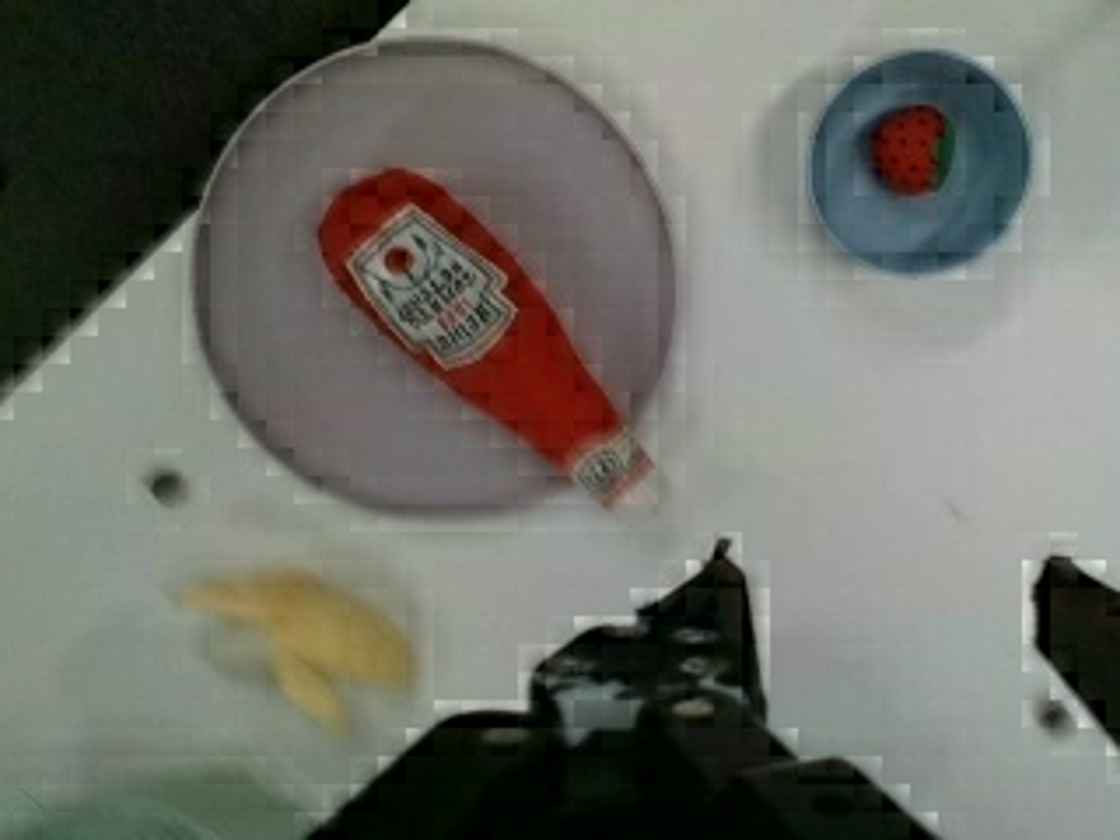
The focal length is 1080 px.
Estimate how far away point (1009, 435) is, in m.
0.57
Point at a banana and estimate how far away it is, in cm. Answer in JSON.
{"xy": [302, 635], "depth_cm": 54.6}
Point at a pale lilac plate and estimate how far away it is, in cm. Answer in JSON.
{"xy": [299, 435], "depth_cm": 54.5}
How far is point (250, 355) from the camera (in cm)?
53.8
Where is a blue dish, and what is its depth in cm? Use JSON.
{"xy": [922, 236], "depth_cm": 54.4}
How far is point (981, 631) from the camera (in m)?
0.56
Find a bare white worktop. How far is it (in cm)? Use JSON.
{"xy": [1013, 404], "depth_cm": 56.7}
